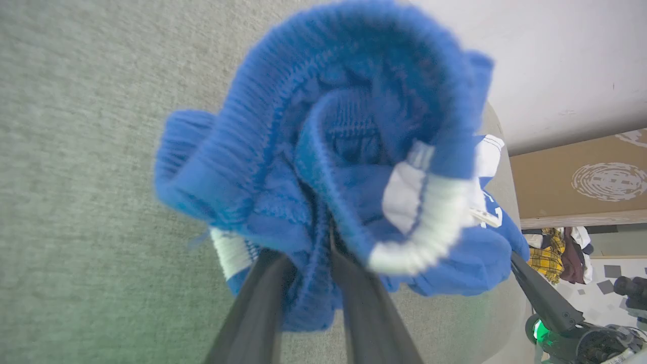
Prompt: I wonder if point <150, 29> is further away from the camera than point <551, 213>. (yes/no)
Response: no

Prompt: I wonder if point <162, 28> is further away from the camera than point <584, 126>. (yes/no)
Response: no

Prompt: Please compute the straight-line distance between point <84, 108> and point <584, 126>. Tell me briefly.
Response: 1.236 meters

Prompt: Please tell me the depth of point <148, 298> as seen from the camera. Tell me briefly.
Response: Close to 0.086 meters.

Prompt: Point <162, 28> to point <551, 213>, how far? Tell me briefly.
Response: roughly 1.153 meters

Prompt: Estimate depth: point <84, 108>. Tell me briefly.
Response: Close to 0.078 meters.

